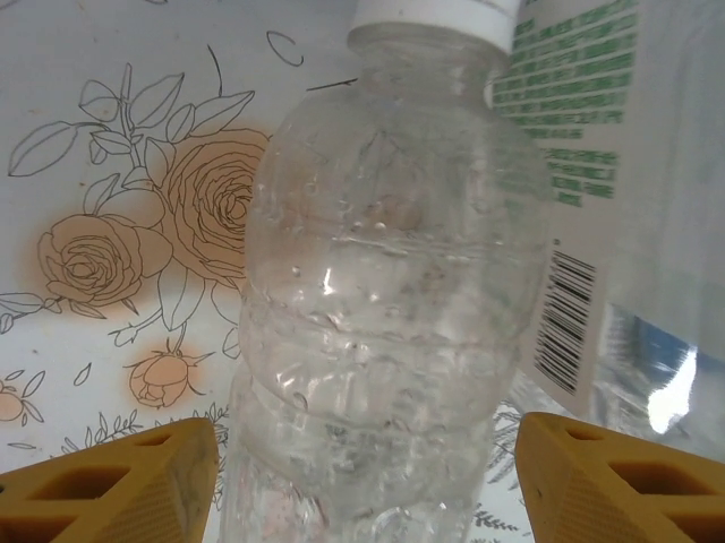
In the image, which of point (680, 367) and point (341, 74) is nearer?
point (341, 74)

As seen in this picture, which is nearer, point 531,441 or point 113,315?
point 531,441

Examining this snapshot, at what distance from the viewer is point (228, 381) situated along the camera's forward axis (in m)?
0.137

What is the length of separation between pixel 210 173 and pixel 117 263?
0.036 metres

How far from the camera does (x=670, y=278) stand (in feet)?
0.498

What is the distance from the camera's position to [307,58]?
4.47 inches

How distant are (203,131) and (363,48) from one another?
0.050m

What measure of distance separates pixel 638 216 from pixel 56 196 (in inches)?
6.71

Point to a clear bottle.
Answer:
(385, 283)

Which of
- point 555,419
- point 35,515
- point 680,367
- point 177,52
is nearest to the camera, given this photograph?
point 35,515

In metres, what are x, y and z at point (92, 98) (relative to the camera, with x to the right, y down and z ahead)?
(-0.065, -0.043, 0.109)

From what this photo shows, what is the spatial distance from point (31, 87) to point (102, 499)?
0.098 m

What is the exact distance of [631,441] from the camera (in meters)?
0.075

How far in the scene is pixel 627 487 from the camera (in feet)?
0.203

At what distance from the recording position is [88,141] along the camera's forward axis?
0.111 m

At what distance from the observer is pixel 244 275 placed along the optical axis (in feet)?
0.419

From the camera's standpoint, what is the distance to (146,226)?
120 mm

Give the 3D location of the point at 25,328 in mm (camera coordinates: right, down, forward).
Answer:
(-92, 16, 123)
